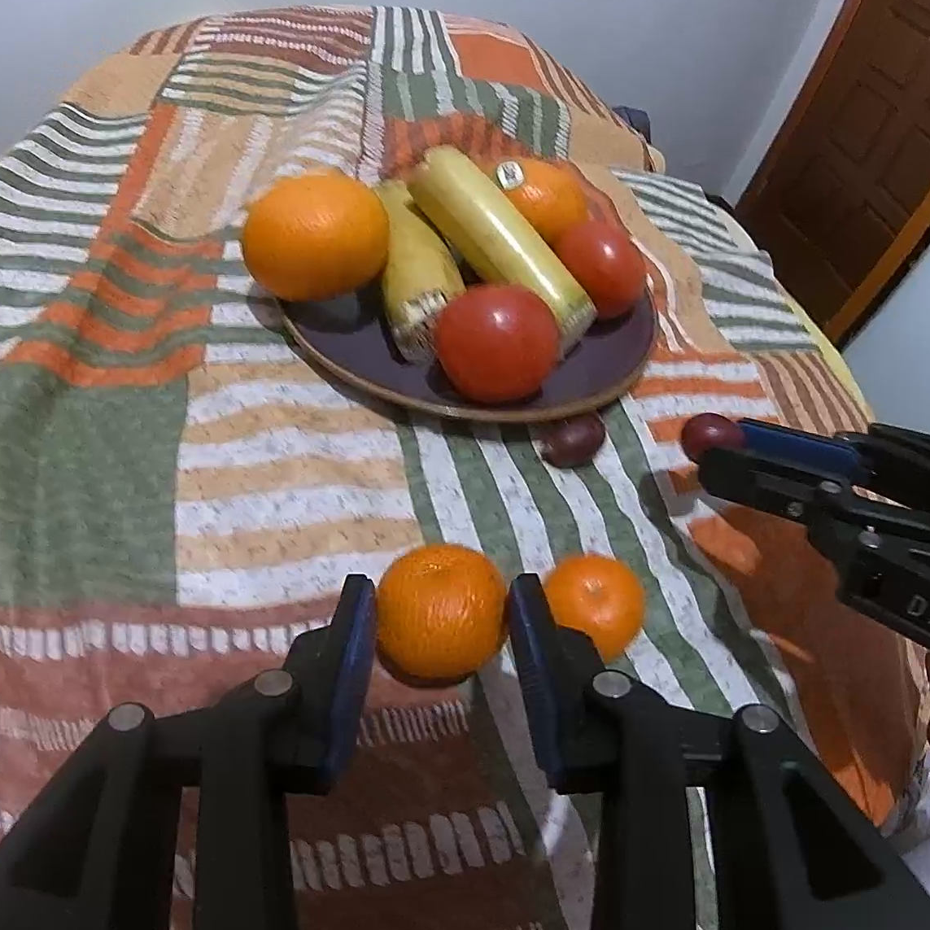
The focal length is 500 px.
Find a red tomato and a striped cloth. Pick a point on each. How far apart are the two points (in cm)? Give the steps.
Red tomato: pixel (495, 335), depth ≈ 17.0 cm
Striped cloth: pixel (85, 486), depth ≈ 14.6 cm
Offset across the image ≈ 15.7 cm
Depth offset = 17.0 − 14.6 = 2.4 cm
Total distance = √(offset across the image² + depth offset²) = √(15.7² + 2.4²) = 15.9 cm
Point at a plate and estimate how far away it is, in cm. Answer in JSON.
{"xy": [342, 335], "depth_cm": 20.2}
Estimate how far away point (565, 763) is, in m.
0.065
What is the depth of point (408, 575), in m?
0.124
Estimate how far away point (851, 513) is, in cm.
10.3
